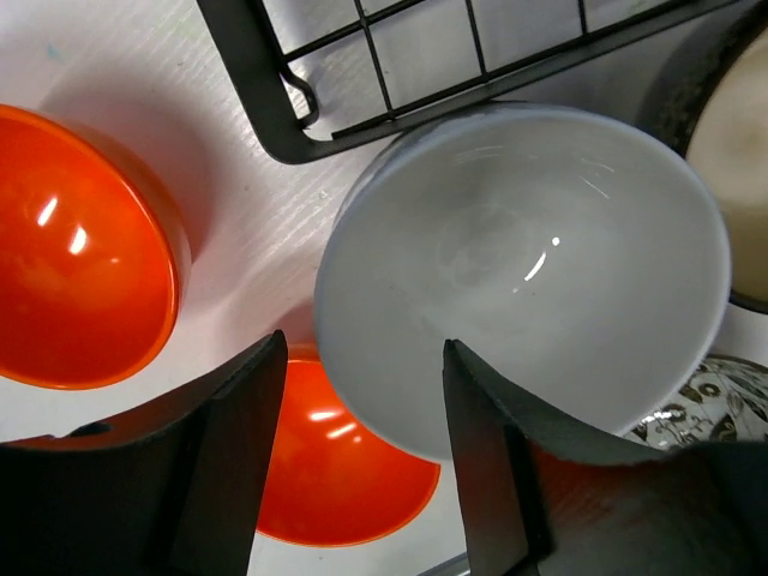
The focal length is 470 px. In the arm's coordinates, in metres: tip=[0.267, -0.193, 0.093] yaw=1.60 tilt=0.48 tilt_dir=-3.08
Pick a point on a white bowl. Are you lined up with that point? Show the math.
White bowl: pixel (537, 234)
Going straight down, the gripper lands at: (366, 322)
Offset right in the image ≈ 0.066 m
Offset up in the image ≈ 0.023 m
Image right, in the arm's axes = (cos(yaw), sin(yaw)) = (cos(1.60), sin(1.60)) = (-0.029, 1.000)
Image up, in the arm's axes = (-sin(yaw), cos(yaw)) = (-1.000, -0.029)
Move = offset right · image right + offset up · image up = 0.066 · (-0.029, 1.000) + 0.023 · (-1.000, -0.029) = (-0.025, 0.065) m
New position = tip + move = (0.267, -0.193) + (-0.025, 0.065) = (0.242, -0.128) m
Distance to move = √((-0.025)² + 0.065²) = 0.070 m
Lined up (within 0.02 m)? 0.070 ≥ 0.02, so no
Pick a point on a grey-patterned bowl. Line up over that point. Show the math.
Grey-patterned bowl: pixel (721, 405)
Going straight down, the gripper lands at: (366, 322)
Offset right in the image ≈ 0.171 m
Offset up in the image ≈ -0.064 m
Image right, in the arm's axes = (cos(yaw), sin(yaw)) = (cos(1.60), sin(1.60)) = (-0.029, 1.000)
Image up, in the arm's axes = (-sin(yaw), cos(yaw)) = (-1.000, -0.029)
Move = offset right · image right + offset up · image up = 0.171 · (-0.029, 1.000) + (-0.064) · (-1.000, -0.029) = (0.059, 0.173) m
New position = tip + move = (0.267, -0.193) + (0.059, 0.173) = (0.326, -0.020) m
Distance to move = √(0.059² + 0.173²) = 0.183 m
Lined up before the move (within 0.02 m)? 0.183 ≥ 0.02, so no
